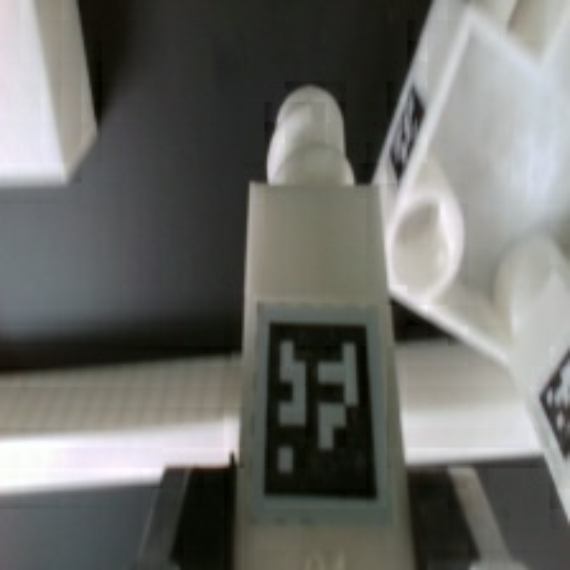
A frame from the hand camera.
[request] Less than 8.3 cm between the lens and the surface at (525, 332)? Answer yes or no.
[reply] No.
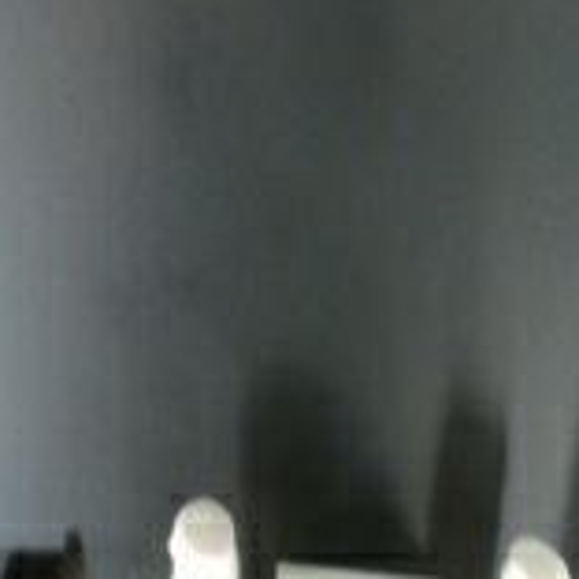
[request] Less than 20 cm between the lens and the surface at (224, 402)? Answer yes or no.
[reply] Yes.
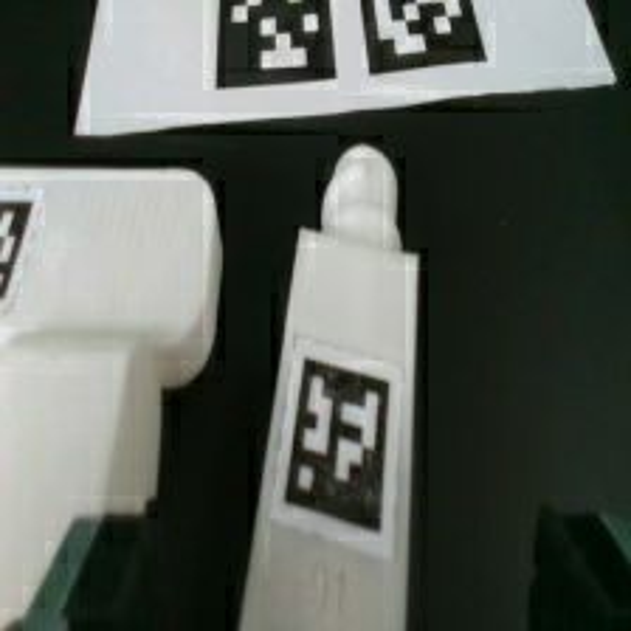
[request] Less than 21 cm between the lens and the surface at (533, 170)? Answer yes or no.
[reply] Yes.
